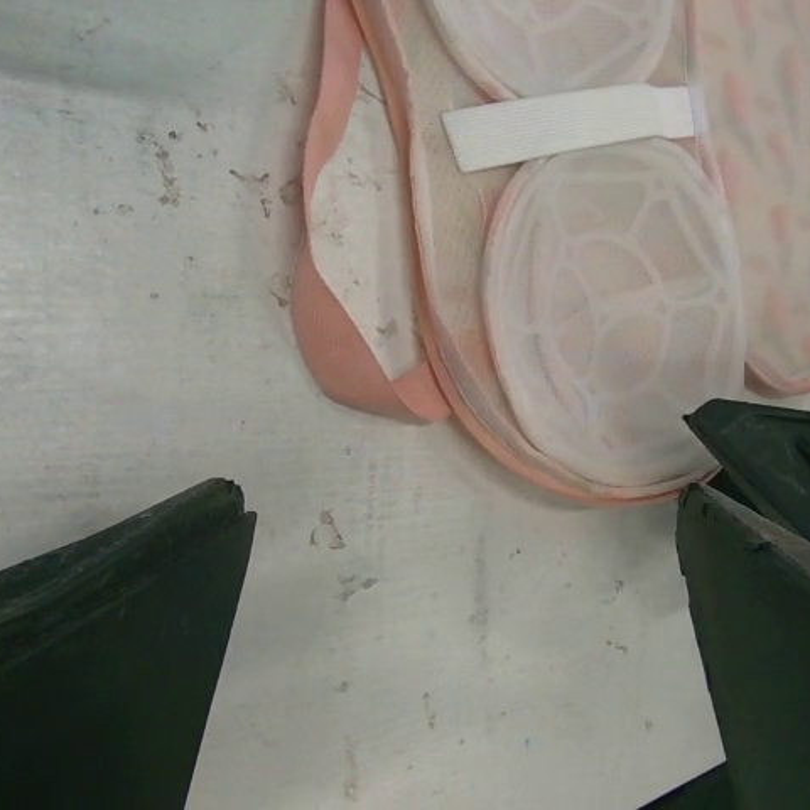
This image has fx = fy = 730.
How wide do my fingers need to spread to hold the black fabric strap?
not in this picture
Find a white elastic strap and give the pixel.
column 566, row 127
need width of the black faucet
not in this picture
